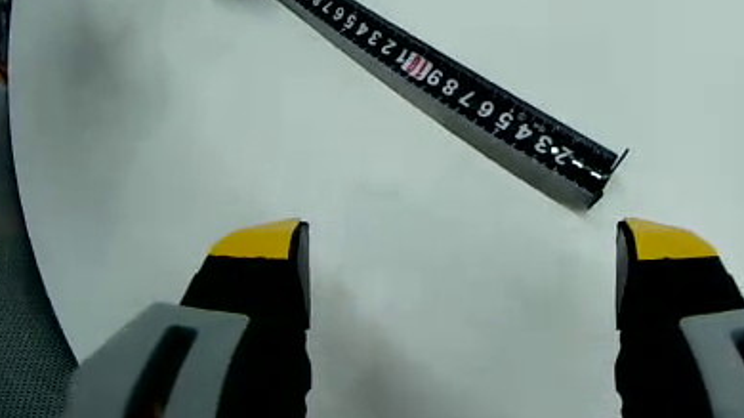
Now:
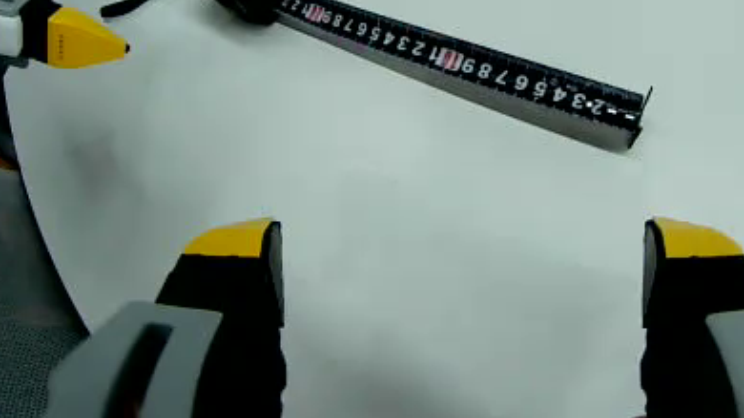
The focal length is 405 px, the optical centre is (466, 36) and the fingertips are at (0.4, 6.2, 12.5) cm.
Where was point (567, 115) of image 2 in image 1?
[526, 158]
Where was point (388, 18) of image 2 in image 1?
[365, 7]
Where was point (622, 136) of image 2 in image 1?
[582, 196]
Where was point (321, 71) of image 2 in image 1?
[294, 48]
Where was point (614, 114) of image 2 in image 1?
[579, 169]
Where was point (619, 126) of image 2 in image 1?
[579, 184]
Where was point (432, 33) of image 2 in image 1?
[405, 34]
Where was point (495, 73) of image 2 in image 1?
[460, 92]
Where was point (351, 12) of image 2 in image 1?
out of view
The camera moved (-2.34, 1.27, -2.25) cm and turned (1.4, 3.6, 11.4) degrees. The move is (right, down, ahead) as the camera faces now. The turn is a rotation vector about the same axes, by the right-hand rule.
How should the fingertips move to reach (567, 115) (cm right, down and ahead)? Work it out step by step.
In image 1: (526, 158)
Lens distortion: small
Corrected for the turn = (526, 158) rotated by (-1.4, -3.6, -11.4) degrees = (524, 156)
Shift in x = 524 − 567 = -43 px
Pixels from centre = 524 − 466 = 58 px
Depth = (focal length × move right − pixels from centre × move ahead) ÷ shift = (405 × (-2.34) − 58 × (-2.25)) ÷ (-43) = (-947.7 − (-130.5)) ÷ (-43) = -817.2 ÷ (-43) = 19.0 cm
Right of the camera ≈ 4.9 cm
Down from the camera ≈ 3.9 cm
Offset = (right, down, depth) − fingertips = (4.9, 3.9, 19.0) − (0.4, 6.2, 12.5) = (4.5, -2.3, 6.5) cm
Would the fingertips close on that exact spot? no
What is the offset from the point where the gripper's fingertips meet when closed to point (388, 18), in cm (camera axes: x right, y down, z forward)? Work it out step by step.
In image 1: (365, 7)
Lens distortion: small
Corrected for the turn = (365, 7) rotated by (-1.4, -3.6, -11.4) degrees = (335, 40)
Shift in x = 335 − 388 = -53 px
Pixels from centre = 335 − 466 = -131 px
Depth = (focal length × move right − pixels from centre × move ahead) ÷ shift = (405 × (-2.34) − (-131) × (-2.25)) ÷ (-53) = (-947.7 − 294.75) ÷ (-53) = -1242.45 ÷ (-53) = 23.4 cm
Right of the camera = (x − centre x) × depth ÷ focal length = (388 − 466) × 23.4 ÷ 405 = -4.5 cm
Down from the camera = (y − centre y) × depth ÷ focal length = (18 − 36) × 23.4 ÷ 405 = -1.0 cm
Offset = (right, down, depth) − fingertips = (-4.5, -1.0, 23.4) − (0.4, 6.2, 12.5) = (-4.9, -7.2, 10.9) cm
Would the fingertips close on that exact spot? no
